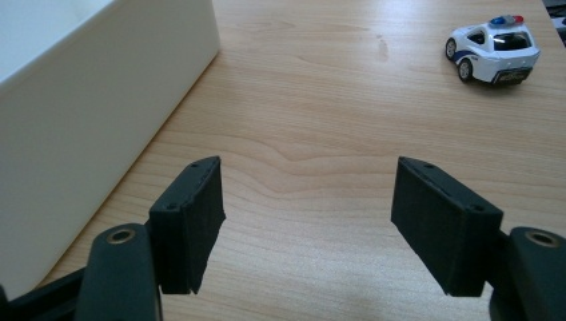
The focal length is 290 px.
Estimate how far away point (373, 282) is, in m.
0.14
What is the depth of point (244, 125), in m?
0.21
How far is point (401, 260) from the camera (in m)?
0.14
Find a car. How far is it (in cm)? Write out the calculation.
Location: (495, 50)
Edges: (484, 23), (501, 82)
Apparent size = sqrt((501 - 484)**2 + (82 - 23)**2) = 61 px
True size ~ 4.2 cm
Depth = focal length * true size / apparent size = 290 * 4.2 / 61 = 20.0 cm
